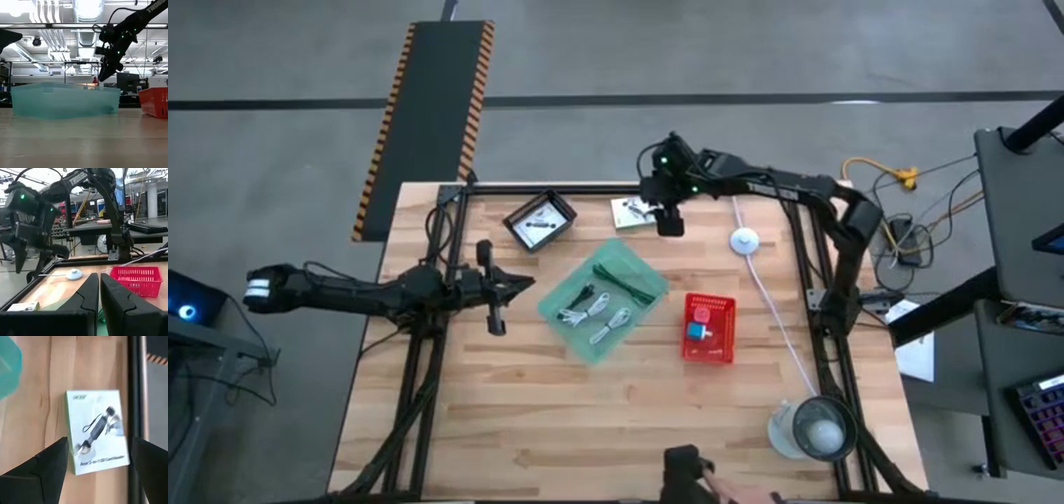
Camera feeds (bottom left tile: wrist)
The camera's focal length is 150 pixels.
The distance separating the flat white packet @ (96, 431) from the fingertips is 4.3 inches.
